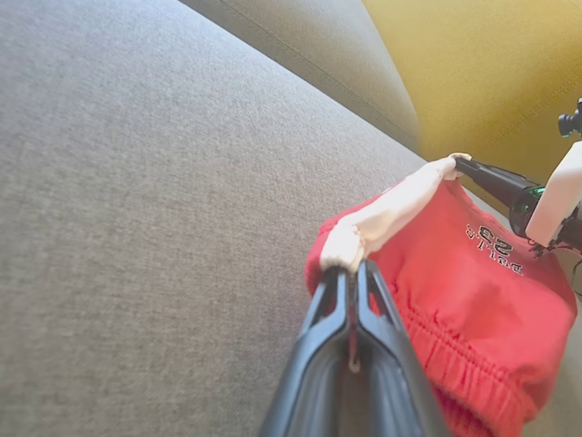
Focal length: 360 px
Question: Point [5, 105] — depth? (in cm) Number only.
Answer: 12.8

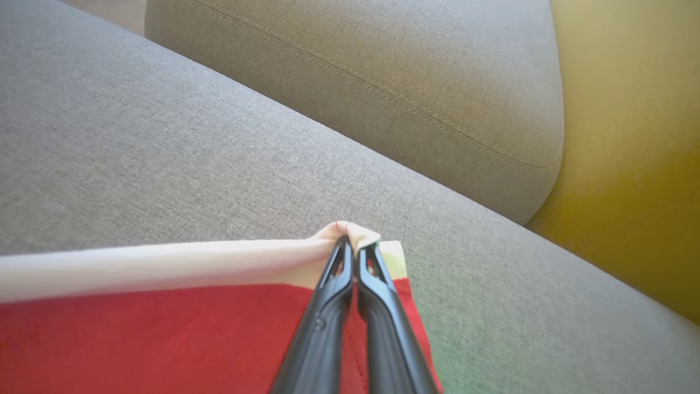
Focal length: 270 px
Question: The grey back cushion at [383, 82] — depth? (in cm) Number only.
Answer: 28.5

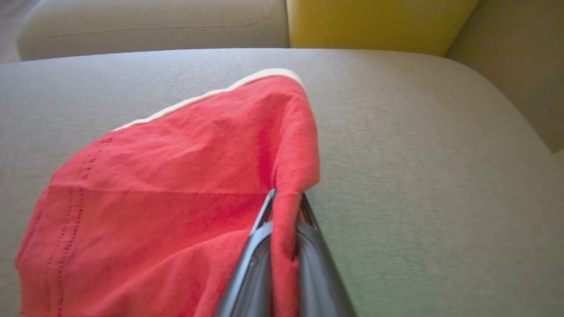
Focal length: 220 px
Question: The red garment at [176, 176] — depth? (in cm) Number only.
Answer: 15.7

